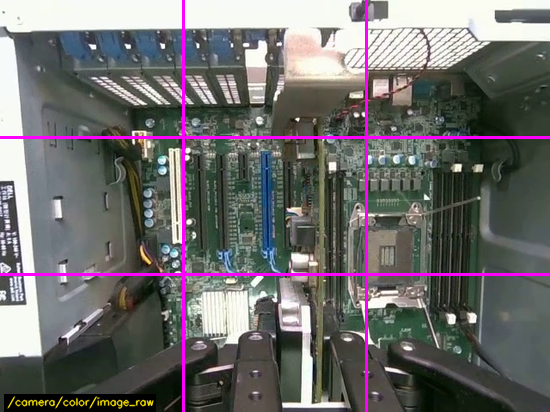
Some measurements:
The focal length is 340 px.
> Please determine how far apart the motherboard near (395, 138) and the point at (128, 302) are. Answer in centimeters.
roughly 27.1 centimetres
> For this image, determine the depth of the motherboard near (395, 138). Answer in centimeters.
roughly 31.9 centimetres
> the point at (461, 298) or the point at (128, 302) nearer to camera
the point at (128, 302)
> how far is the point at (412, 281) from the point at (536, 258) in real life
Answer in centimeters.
roughly 10.2 centimetres
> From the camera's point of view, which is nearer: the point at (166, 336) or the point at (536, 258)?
the point at (536, 258)
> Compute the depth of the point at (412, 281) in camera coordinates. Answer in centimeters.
roughly 32.8 centimetres
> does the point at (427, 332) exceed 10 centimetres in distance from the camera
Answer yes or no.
yes
